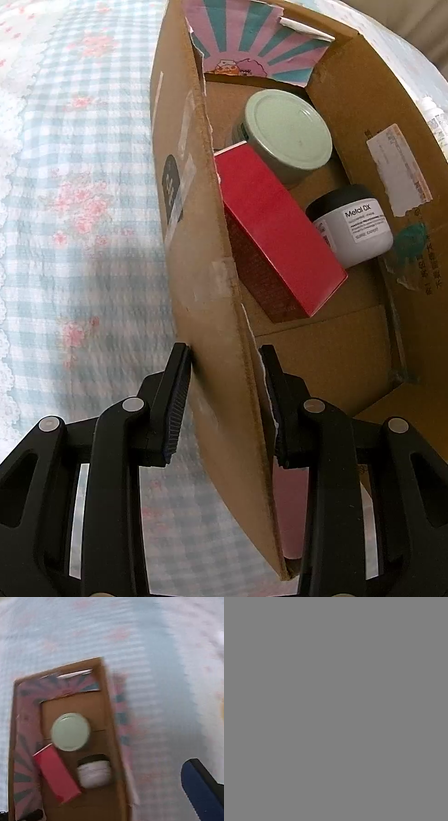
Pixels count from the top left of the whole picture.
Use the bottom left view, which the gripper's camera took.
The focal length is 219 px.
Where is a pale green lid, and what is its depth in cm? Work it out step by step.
Pixel: (70, 732)
Edges: (70, 713), (70, 751)
Size in the image = 751 − 713 = 38 px
True size ≈ 6.7 cm
Depth = focal length × true size ÷ size in the image = 219 × 6.7 ÷ 38 = 38.6 cm
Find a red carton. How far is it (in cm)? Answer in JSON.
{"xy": [57, 776], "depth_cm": 34.7}
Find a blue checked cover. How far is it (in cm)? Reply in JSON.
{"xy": [176, 616], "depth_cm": 44.7}
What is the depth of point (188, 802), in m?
0.299
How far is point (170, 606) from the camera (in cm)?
46.3
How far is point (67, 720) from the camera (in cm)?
37.8
